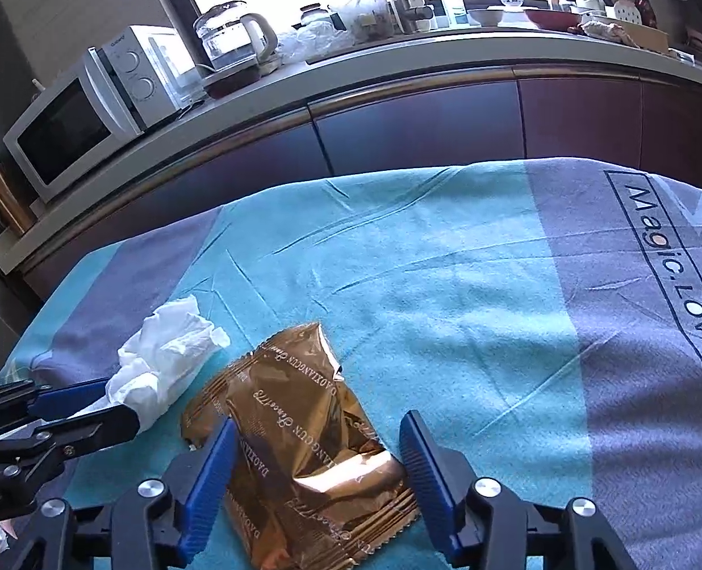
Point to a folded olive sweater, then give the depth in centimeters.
I can't answer that: there isn't a folded olive sweater in the photo.

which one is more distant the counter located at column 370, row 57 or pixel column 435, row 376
The counter located at column 370, row 57

